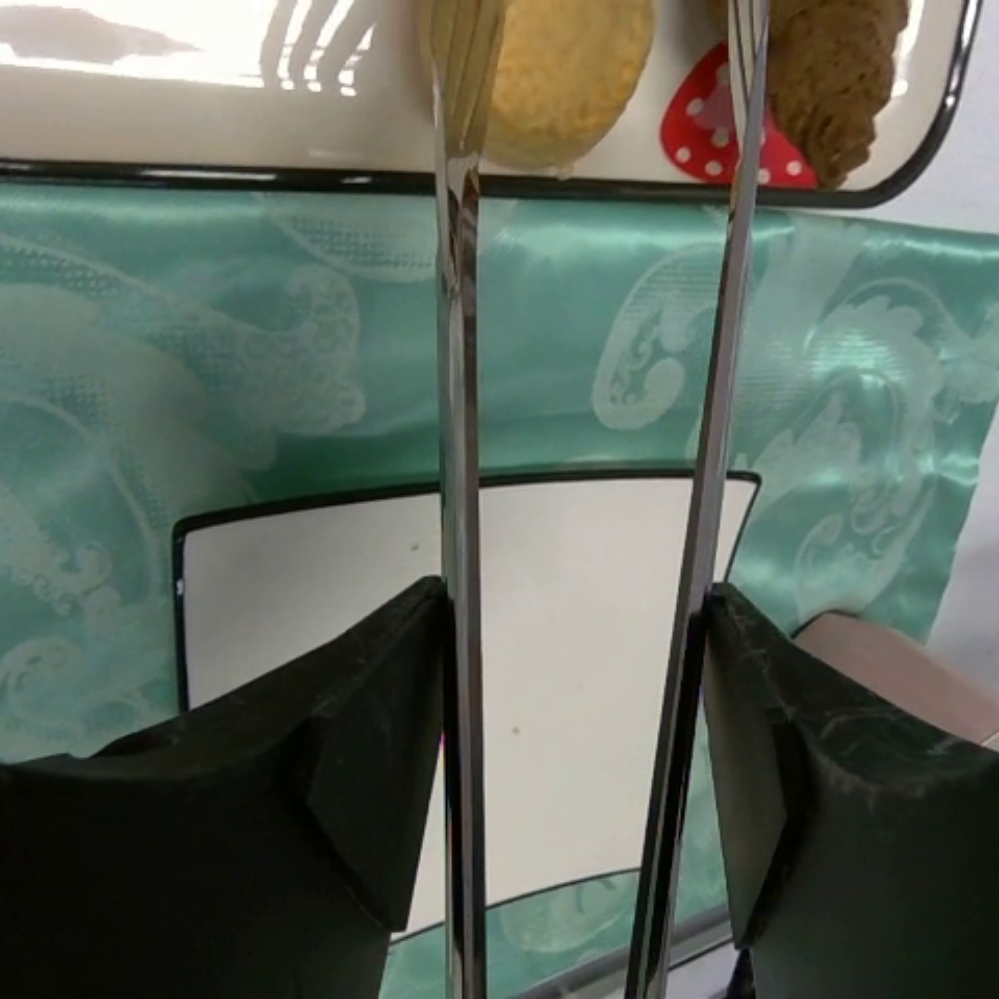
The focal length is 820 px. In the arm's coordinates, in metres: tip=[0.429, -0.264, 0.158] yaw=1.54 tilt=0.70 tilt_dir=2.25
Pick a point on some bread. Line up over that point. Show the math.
Bread: at (571, 53)
Spot straight below the gripper: (357, 399)
Error right in the image: about 0.056 m
Error up in the image: about 0.094 m
Image right, in the arm's axes = (cos(yaw), sin(yaw)) = (cos(1.54), sin(1.54)) = (0.031, 1.000)
Image up, in the arm's axes = (-sin(yaw), cos(yaw)) = (-1.000, 0.031)
Move = error right * image right + error up * image up = 0.056 * (0.031, 1.000) + 0.094 * (-1.000, 0.031) = (-0.092, 0.059) m
Goal = tip + move = (0.429, -0.264) + (-0.092, 0.059) = (0.337, -0.205) m
Distance to move = sqrt((-0.092)^2 + 0.059^2) = 0.109 m
Lined up before moving (within 0.02 m)? 0.109 >= 0.02, so no
